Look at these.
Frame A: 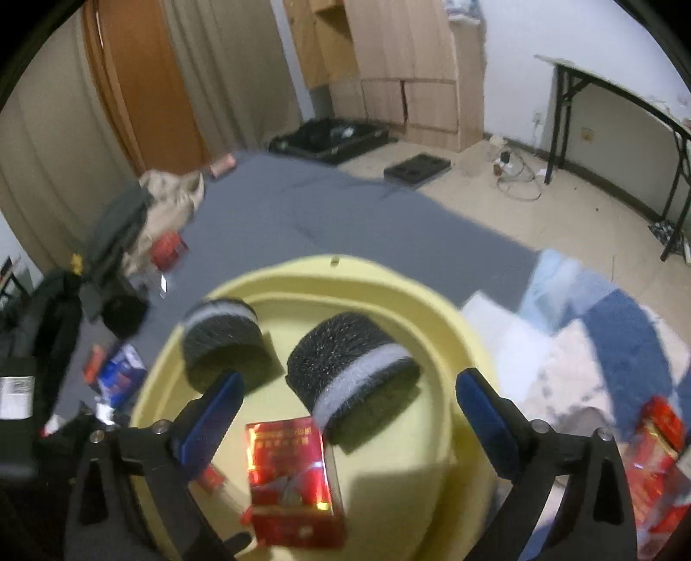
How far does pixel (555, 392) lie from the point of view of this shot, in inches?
Somewhere near 6.6 inches.
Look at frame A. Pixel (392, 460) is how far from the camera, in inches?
Roughly 6.0 inches from the viewpoint.
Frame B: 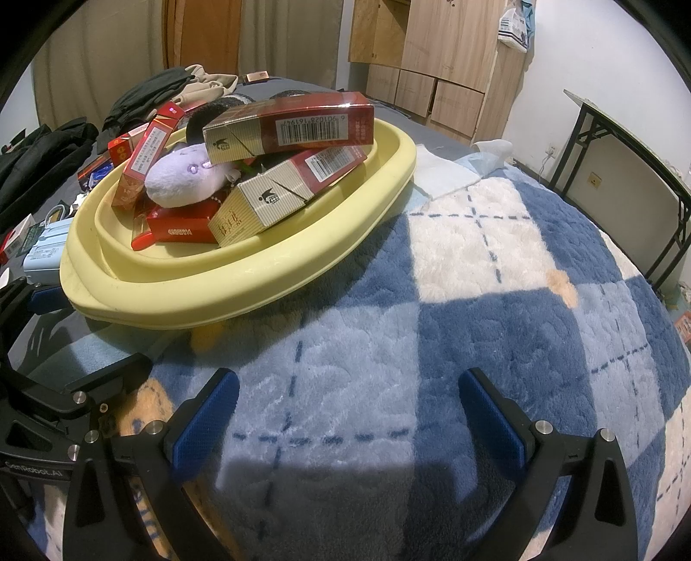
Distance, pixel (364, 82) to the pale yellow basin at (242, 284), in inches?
Close to 100.4 inches.
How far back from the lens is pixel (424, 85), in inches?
Close to 55.5 inches.
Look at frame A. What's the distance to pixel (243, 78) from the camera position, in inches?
About 52.0 inches.
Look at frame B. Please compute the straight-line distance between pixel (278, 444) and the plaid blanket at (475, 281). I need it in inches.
roughly 5.4 inches
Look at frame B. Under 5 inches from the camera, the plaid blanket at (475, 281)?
nope
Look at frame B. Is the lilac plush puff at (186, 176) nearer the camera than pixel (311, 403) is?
nope
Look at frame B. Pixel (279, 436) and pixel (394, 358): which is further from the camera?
Pixel (394, 358).
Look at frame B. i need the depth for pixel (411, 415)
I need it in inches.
Roughly 4.3 inches from the viewpoint.
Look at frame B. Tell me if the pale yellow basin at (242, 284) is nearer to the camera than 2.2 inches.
nope
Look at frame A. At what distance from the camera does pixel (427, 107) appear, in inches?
Its depth is about 54.1 inches.
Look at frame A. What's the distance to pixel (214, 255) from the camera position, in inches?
I'd estimate 15.1 inches.
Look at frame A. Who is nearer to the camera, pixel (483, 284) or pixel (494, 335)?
Pixel (494, 335) is closer.
